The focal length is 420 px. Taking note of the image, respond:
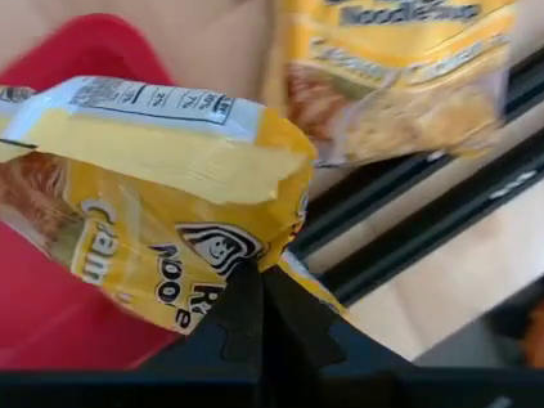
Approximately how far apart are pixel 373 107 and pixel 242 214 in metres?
0.14

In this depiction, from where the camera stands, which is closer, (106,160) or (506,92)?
(106,160)

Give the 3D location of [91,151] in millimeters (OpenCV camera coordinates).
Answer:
(-40, -12, 89)

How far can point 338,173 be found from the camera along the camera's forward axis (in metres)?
0.26

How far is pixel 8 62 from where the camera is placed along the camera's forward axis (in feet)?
0.57

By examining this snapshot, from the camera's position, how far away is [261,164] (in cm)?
8.5

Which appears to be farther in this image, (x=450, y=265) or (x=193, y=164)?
(x=450, y=265)

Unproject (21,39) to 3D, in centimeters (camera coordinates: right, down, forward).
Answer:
(-11.2, -7.4, 17.4)

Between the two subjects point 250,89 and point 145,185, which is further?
point 250,89

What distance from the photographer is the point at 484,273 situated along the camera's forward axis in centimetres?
34.3

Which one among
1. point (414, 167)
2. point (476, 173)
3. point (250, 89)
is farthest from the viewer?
point (476, 173)

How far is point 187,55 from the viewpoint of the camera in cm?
20.3

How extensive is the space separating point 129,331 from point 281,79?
167mm

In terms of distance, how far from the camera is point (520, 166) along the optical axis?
0.30m

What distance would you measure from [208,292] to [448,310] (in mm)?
287

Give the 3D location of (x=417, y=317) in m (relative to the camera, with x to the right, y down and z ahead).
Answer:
(0.110, 0.087, 0.332)

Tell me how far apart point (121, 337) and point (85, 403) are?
229 mm

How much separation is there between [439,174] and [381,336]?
12.9 cm

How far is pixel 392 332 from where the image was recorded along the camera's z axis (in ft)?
1.08

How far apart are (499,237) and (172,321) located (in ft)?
0.96

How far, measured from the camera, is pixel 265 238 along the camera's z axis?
0.10 metres

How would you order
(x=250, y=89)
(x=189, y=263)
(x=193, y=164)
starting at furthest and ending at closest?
(x=250, y=89)
(x=189, y=263)
(x=193, y=164)

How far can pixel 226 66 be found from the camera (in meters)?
0.21
